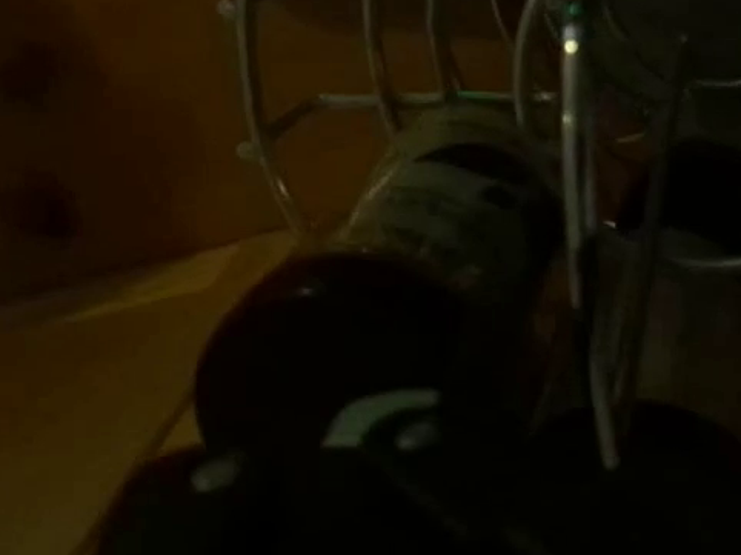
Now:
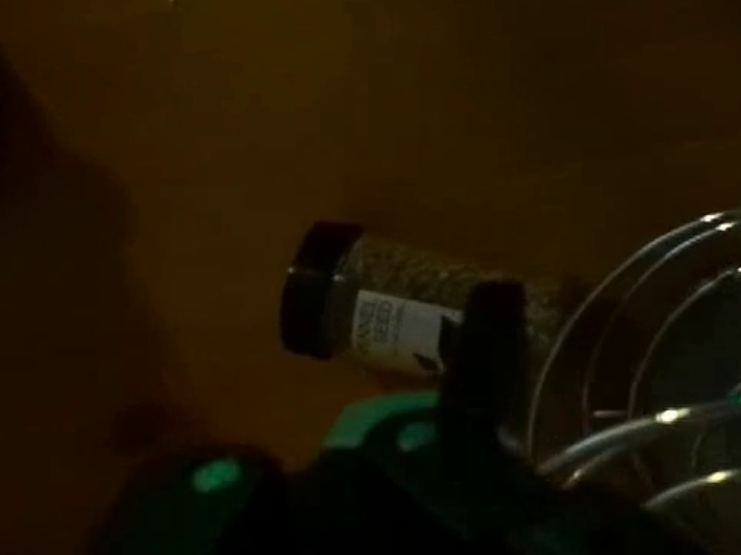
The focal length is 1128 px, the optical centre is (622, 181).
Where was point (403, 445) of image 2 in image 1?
on the gripper
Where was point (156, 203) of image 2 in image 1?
out of view
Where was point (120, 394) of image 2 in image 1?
[2, 41]
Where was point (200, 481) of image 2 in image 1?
on the gripper
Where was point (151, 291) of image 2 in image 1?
out of view
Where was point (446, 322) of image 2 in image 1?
out of view
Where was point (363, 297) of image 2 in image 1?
out of view
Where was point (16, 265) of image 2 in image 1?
out of view
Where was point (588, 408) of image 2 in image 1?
out of view
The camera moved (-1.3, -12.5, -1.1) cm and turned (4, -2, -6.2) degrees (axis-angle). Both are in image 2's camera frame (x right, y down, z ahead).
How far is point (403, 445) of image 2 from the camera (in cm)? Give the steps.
In image 1: it moves with the camera, so can't triangulate
Depth ≈ 11.3 cm
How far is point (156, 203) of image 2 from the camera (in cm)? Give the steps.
In image 1: out of view, so can't triangulate
Depth ≈ 40.0 cm
